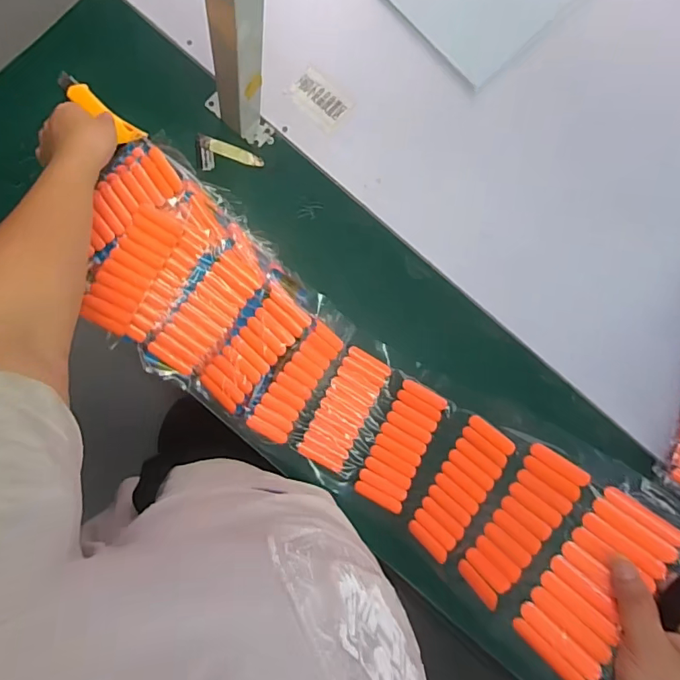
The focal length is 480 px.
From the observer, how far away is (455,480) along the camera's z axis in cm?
58.2

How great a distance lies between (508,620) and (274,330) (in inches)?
14.17

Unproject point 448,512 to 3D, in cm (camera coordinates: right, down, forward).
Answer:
(11.7, 18.8, 57.3)

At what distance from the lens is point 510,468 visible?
0.539 meters

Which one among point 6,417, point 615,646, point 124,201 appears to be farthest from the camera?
point 124,201

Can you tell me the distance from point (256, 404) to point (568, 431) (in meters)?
0.426

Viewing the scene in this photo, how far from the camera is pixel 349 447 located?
25.60 inches

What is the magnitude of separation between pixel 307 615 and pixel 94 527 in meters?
0.334

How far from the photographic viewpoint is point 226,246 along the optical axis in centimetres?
57.5

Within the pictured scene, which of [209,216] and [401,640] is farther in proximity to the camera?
[209,216]

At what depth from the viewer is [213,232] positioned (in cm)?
56.7

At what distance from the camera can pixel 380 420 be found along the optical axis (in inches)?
25.62

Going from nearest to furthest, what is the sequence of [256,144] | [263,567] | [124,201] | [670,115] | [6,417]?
[6,417], [263,567], [124,201], [256,144], [670,115]

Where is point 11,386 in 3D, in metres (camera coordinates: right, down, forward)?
(-0.184, 0.025, 0.256)

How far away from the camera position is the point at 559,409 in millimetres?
715

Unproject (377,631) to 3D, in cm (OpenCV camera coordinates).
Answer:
(2.2, 19.4, 35.2)

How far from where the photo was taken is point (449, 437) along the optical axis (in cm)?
60.3

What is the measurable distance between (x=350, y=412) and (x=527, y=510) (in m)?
0.234

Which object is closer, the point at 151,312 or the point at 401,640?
the point at 401,640

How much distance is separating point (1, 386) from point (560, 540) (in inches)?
18.00

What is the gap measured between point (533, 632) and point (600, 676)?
0.050 meters

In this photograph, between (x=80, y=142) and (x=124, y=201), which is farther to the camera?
(x=124, y=201)

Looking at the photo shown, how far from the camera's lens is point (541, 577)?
1.493 ft
